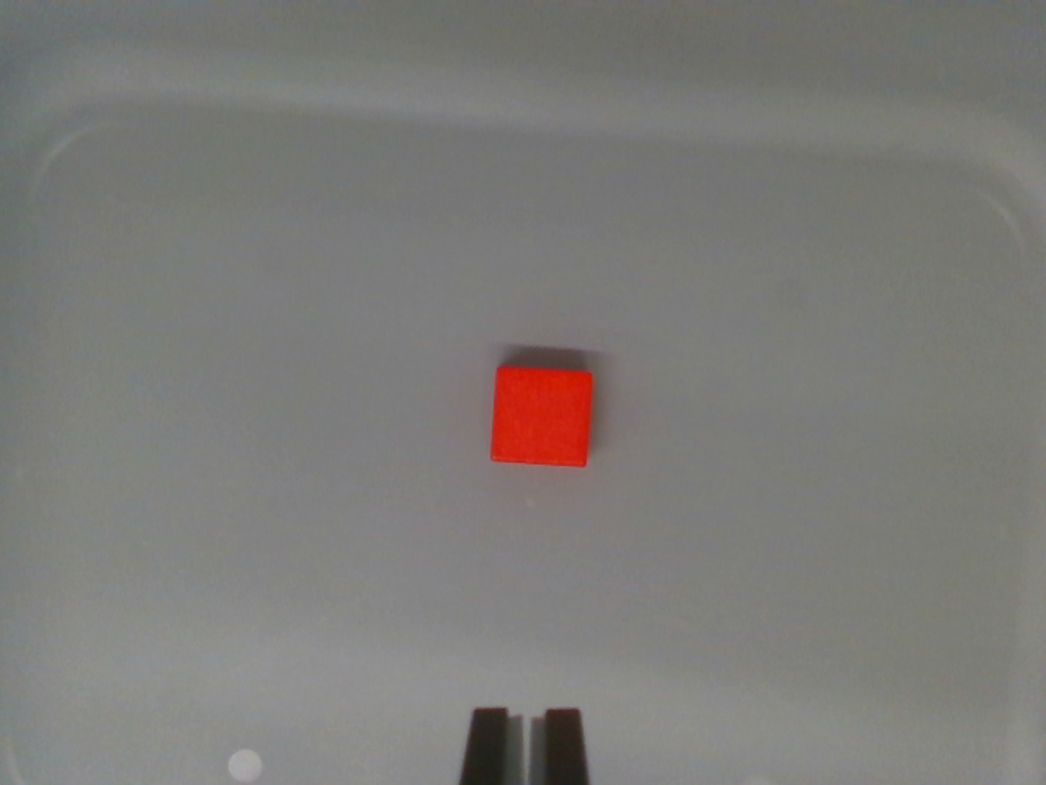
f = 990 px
I'm about to grab the small red block @ <541, 416>. How wide is it, in centimeters? Answer in JSON.
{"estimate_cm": 4.4}
Guess how far the small red block @ <541, 416> is from the lens. Use centimeters. Answer in JSON.
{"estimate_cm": 45.4}
Work out how far the small red block @ <541, 416> is from the grey tray @ <66, 148>. Use centimeters. Answer in JSON.
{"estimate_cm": 25.0}
